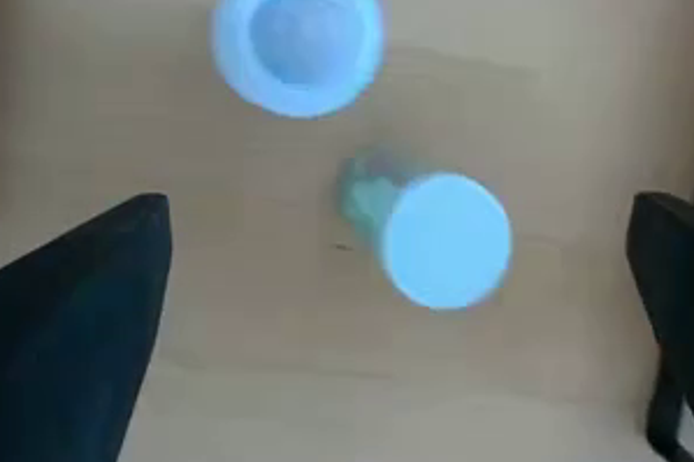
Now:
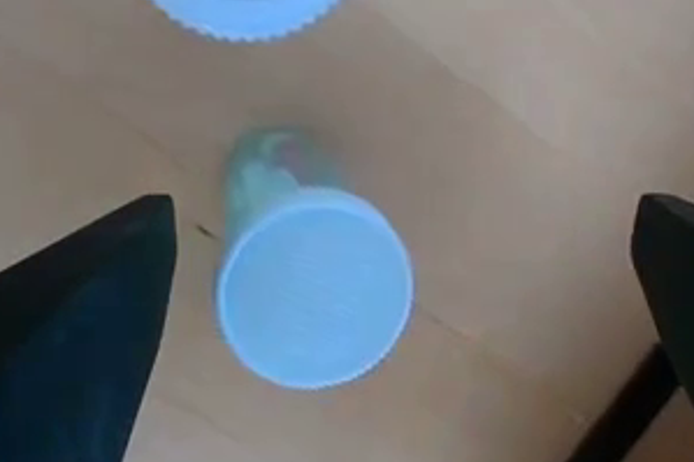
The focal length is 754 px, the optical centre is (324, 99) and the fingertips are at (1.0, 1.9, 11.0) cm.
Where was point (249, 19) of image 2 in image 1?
[331, 95]
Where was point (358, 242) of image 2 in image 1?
[458, 203]
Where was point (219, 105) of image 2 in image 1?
[313, 153]
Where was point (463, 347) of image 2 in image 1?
[563, 250]
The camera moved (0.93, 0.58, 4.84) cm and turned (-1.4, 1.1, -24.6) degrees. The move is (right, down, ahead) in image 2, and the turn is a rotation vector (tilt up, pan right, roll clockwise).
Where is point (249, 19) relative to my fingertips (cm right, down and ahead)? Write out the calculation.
Match in image 1: (331, 95)
Lens distortion: small
With the camera's turn undone = (331, 95) rotated by (1.4, -1.1, 24.6) degrees = (322, 77)
Shift in x = 322 − 249 = 73 px
Pixels from centre = 322 − 324 = -2 px
Depth = (focal length × move right − pixels from centre × move ahead) ÷ shift = (754 × 0.93 − (-2) × 4.84) ÷ 73 = (701.22 − (-9.68)) ÷ 73 = 710.9 ÷ 73 = 9.7 cm
Right of the camera = (x − centre x) × depth ÷ focal length = (249 − 324) × 9.7 ÷ 754 = -1.0 cm
Down from the camera = (y − centre y) × depth ÷ focal length = (19 − 99) × 9.7 ÷ 754 = -1.0 cm
From the fingertips = (right, down, depth) − fingertips = (-1.0, -1.0, 9.7) − (1.0, 1.9, 11.0) = (-2.0, -2.9, -1.3) cm
Between the fingers? no
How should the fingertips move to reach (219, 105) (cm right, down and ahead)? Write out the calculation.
Match in image 1: (313, 153)
Lens distortion: small
With the camera's turn undone = (313, 153) rotated by (1.4, -1.1, 24.6) degrees = (281, 123)
Shift in x = 281 − 219 = 62 px
Pixels from centre = 281 − 324 = -43 px
Depth = (focal length × move right − pixels from centre × move ahead) ÷ shift = (754 × 0.93 − (-43) × 4.84) ÷ 62 = (701.22 − (-208.12)) ÷ 62 = 909.34 ÷ 62 = 14.7 cm
Right of the camera = (x − centre x) × depth ÷ focal length = (219 − 324) × 14.7 ÷ 754 = -2.0 cm
Down from the camera = (y − centre y) × depth ÷ focal length = (105 − 99) × 14.7 ÷ 754 = 0.1 cm
From the fingertips = (right, down, depth) − fingertips = (-2.0, 0.1, 14.7) − (1.0, 1.9, 11.0) = (-3.0, -1.8, 3.7) cm
Between the fingers? no
